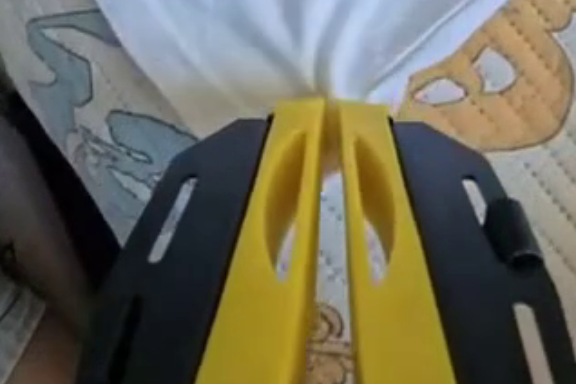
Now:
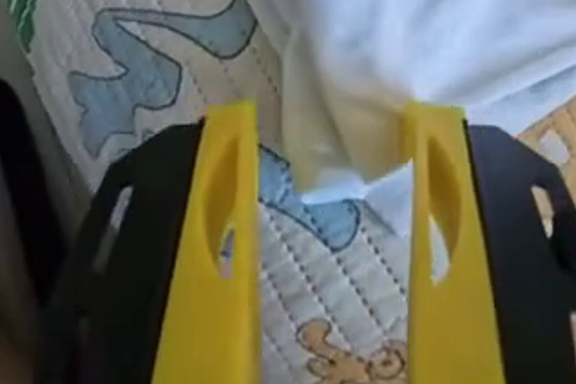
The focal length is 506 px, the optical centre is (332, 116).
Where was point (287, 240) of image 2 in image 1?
hidden
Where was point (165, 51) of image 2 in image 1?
[76, 50]
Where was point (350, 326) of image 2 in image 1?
hidden
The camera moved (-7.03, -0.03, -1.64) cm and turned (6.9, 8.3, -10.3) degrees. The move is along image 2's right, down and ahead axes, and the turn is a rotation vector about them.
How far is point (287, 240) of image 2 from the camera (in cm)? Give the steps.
Match in image 1: hidden, so can't triangulate
Depth by eye ≈ 20.0 cm
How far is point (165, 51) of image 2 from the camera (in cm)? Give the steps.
Match in image 1: (76, 50)
Lens distortion: too large to triangulate
Depth by eye ≈ 22.2 cm
